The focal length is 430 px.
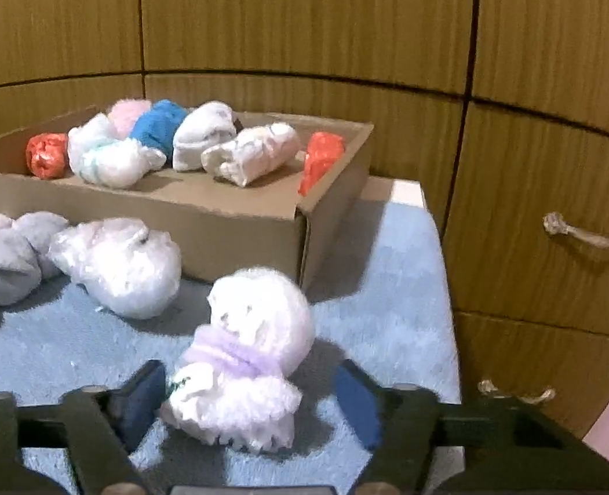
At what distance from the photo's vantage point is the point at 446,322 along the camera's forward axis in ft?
0.64

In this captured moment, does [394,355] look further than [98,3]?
No

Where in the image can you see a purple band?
(252,367)

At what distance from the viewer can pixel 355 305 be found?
0.20 meters

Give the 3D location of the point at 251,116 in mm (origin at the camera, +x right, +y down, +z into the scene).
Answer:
(-45, -116, 368)

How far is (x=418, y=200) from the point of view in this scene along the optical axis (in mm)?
318

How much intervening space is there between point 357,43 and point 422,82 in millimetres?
62

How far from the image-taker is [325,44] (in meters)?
0.34

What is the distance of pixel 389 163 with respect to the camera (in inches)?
14.77

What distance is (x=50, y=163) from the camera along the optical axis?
0.995 ft

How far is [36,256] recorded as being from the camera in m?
0.18

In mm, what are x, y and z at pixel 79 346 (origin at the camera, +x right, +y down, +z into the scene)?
(-96, 42, 165)

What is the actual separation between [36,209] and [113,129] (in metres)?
0.14

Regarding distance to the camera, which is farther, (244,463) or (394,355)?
(394,355)

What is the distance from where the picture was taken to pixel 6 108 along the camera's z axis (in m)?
0.43

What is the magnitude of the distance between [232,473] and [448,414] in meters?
0.07

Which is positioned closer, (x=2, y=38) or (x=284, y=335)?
(x=284, y=335)

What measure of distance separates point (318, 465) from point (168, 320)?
0.320ft
